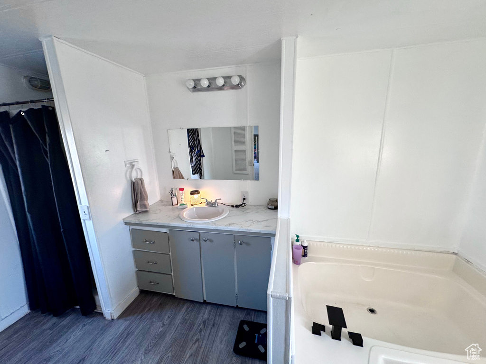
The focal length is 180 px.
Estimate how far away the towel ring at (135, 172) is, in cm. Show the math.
Opposite edges: (133, 163), (133, 182)
Actual size ≈ 18.9 cm
Size in pixels = 182 - 163 = 19 px
Depth = focal length * actual size / size in pixels = 180 * 18.9 / 19 = 179.1 cm
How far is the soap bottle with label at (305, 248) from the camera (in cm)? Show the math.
Opposite edges: (304, 239), (305, 257)
Actual size ≈ 16.8 cm
Size in pixels = sqrt((305 - 304)^2 + (257 - 239)^2) = 18 px
Depth = focal length * actual size / size in pixels = 180 * 16.8 / 18 = 168.0 cm
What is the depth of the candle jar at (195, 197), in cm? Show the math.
Opposite edges: (195, 189), (195, 205)
Actual size ≈ 17.3 cm
Size in pixels = 205 - 189 = 16 px
Depth = focal length * actual size / size in pixels = 180 * 17.3 / 16 = 194.6 cm
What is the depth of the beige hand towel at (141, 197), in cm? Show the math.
Opposite edges: (137, 177), (142, 212)
Actual size ≈ 34.6 cm
Size in pixels = sqrt((142 - 137)^2 + (212 - 177)^2) = 35 px
Depth = focal length * actual size / size in pixels = 180 * 34.6 / 35 = 177.9 cm
